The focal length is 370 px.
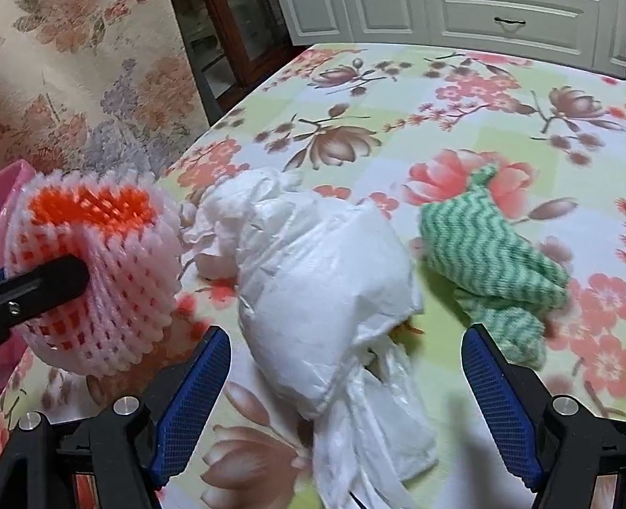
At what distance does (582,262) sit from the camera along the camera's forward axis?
0.480ft

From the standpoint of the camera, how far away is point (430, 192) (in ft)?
0.67

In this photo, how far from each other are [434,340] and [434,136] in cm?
14.8

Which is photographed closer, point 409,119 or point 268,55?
point 409,119

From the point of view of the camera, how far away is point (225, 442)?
15.1 cm

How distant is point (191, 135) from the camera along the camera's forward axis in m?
0.60

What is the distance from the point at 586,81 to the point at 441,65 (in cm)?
13.8

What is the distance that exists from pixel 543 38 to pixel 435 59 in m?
1.27

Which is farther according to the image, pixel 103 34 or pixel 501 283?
pixel 103 34

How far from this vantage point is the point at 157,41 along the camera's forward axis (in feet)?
1.59

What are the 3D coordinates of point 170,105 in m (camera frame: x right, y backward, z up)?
(-0.245, -0.550, 0.246)

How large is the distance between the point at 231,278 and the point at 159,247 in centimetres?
8.1

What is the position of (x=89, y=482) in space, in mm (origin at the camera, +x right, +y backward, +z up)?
(-130, -150, -130)

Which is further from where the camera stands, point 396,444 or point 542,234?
point 542,234

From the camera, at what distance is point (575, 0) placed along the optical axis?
2.768 ft

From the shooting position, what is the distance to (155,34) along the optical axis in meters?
0.47

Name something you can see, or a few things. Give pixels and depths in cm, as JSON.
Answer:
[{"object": "white plastic bag", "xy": [332, 298], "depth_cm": 11.7}]

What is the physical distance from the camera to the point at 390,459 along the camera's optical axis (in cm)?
10.3
